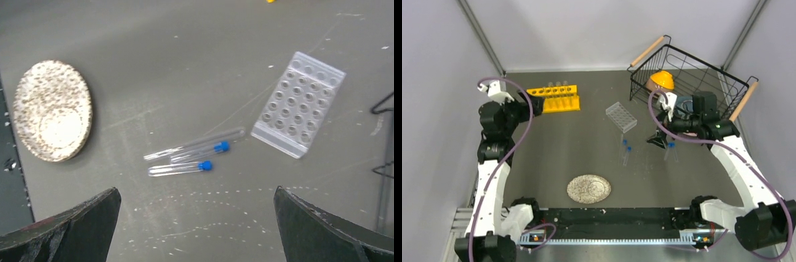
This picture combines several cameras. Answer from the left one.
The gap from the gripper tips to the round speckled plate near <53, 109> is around 342 mm.
